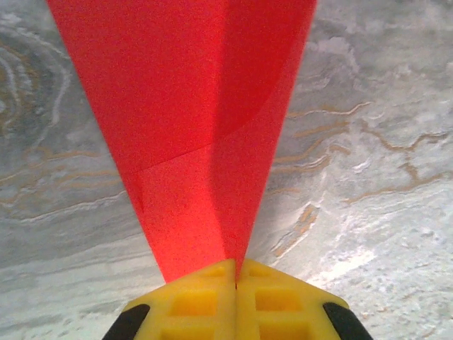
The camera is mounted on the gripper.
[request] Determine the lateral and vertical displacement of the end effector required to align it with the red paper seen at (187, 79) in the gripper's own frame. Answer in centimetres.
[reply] Move the gripper 1.7 centimetres to the left and 5.8 centimetres up.
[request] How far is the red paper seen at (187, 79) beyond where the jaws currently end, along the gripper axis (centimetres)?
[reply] Roughly 3.8 centimetres ahead of the tips.
